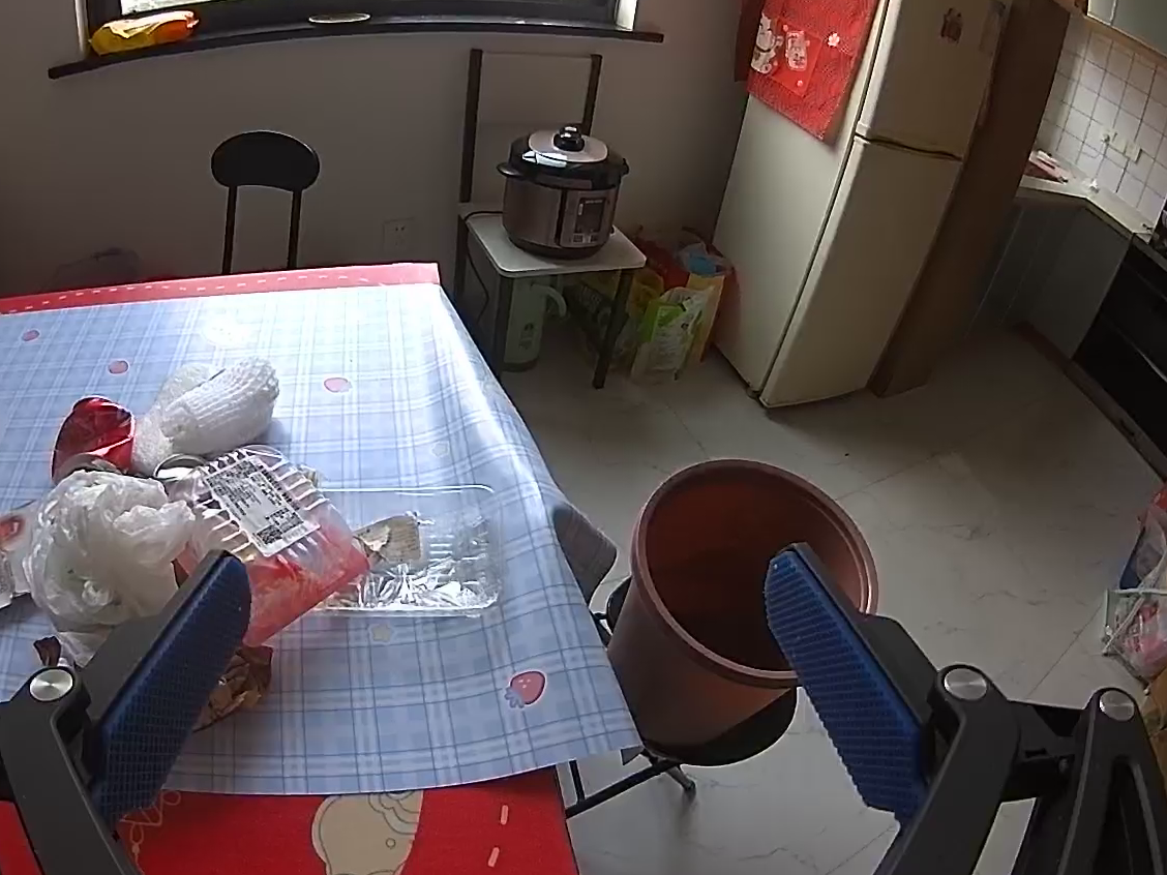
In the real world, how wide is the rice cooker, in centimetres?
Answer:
roughly 27.0 centimetres
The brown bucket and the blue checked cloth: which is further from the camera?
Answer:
the brown bucket
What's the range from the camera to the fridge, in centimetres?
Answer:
roughly 143.9 centimetres
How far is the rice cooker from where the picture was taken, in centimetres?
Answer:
roughly 135.4 centimetres
